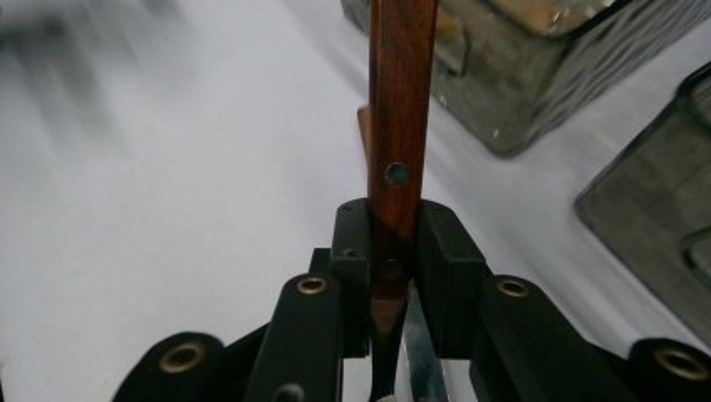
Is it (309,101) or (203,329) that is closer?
(203,329)

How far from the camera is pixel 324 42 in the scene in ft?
0.75

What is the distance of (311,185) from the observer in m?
0.19

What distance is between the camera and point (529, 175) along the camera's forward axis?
6.78 inches

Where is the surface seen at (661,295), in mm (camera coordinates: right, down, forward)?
(118, 37, 140)

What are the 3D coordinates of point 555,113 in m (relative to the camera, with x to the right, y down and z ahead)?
(0.089, -0.039, 0.161)

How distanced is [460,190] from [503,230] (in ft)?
0.09

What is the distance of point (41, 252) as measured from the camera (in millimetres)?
207

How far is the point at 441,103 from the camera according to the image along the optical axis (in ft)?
0.63

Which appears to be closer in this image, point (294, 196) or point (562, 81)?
point (562, 81)

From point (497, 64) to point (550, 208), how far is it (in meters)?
0.07

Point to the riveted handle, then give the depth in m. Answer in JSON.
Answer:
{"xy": [399, 101], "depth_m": 0.080}

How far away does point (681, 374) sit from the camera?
5.2 cm

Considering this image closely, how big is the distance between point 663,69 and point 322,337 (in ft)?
0.72

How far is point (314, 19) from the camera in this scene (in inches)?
9.45

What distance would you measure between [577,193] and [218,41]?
0.24 metres

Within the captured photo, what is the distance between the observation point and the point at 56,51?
0.28 metres

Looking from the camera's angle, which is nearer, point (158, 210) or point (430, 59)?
point (430, 59)
